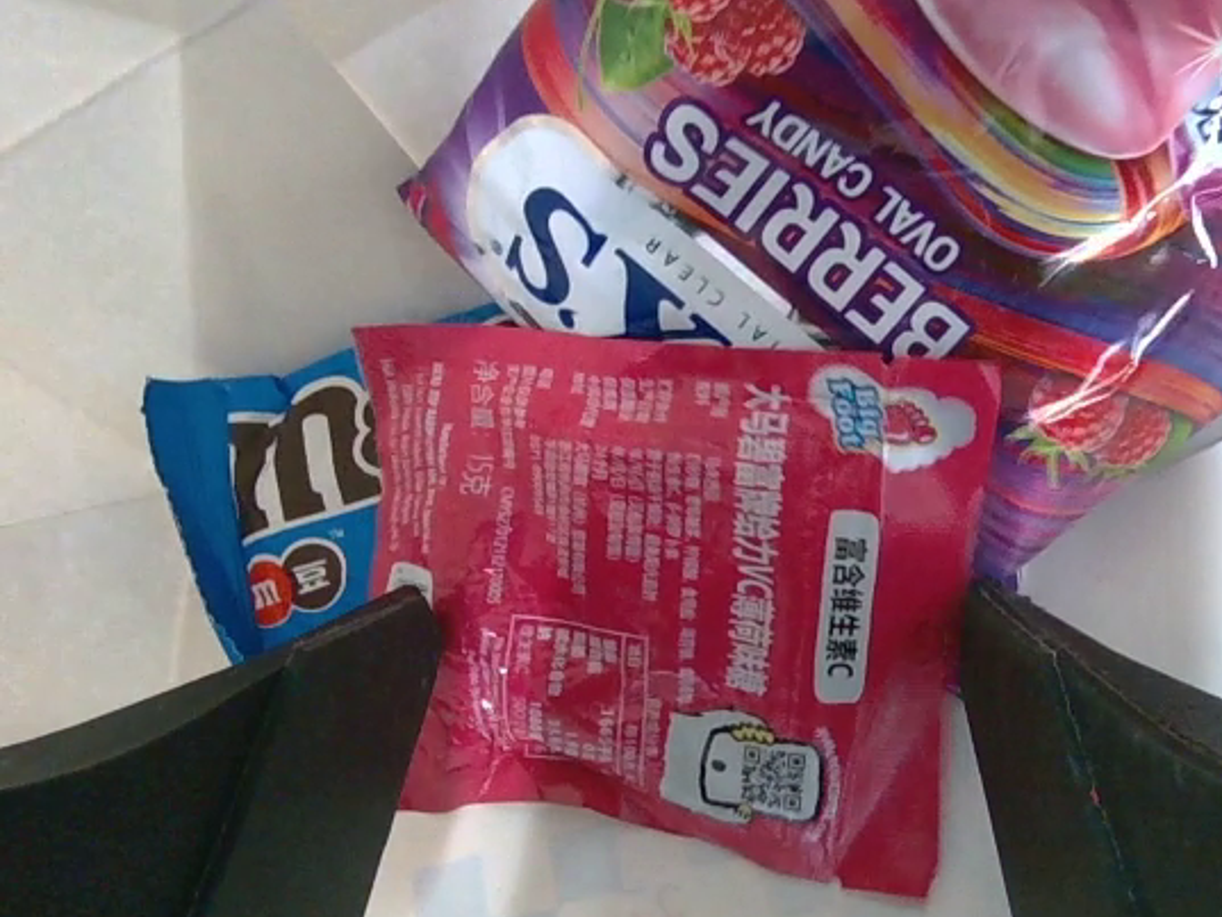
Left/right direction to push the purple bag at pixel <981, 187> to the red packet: left.
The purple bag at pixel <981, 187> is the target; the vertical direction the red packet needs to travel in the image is up.
